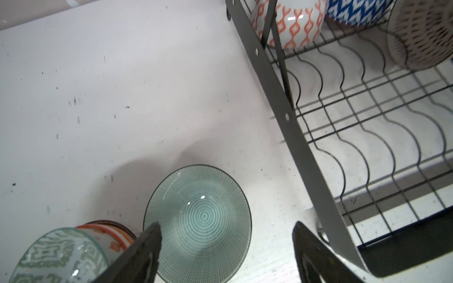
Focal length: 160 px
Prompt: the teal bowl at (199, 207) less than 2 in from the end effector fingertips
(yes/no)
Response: no

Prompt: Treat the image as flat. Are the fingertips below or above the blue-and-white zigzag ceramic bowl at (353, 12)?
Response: below

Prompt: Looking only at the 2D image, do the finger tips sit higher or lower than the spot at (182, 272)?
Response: higher

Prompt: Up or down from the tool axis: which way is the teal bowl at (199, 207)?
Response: down

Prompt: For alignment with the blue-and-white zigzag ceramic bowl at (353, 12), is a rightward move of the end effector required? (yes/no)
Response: yes

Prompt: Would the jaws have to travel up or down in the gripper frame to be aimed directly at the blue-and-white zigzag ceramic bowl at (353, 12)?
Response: up

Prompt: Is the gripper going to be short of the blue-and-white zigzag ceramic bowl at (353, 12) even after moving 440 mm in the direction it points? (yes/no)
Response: no

